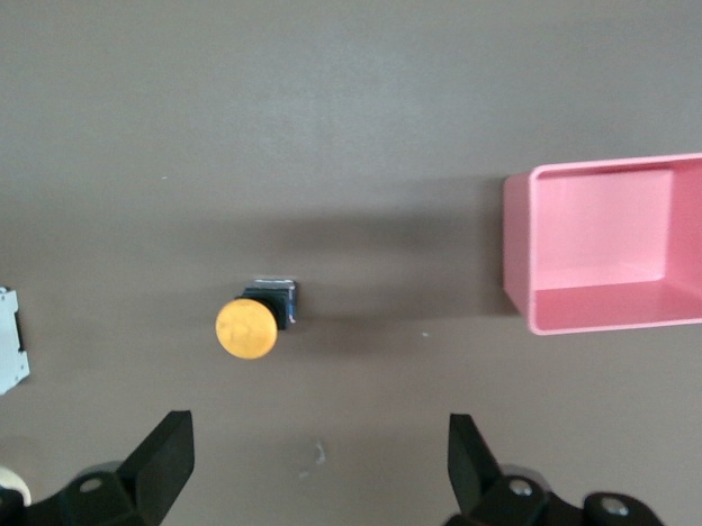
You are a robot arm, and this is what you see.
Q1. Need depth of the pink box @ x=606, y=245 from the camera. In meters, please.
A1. Depth: 0.339 meters.

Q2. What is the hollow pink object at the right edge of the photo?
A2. An open plastic box

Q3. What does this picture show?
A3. Two black gripper fingers reach over a plain grey surface holding a pink open box, a small dark object with a yellow disc-like end, and parts of pale objects at the left edge.

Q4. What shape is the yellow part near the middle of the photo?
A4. The yellow part is round.

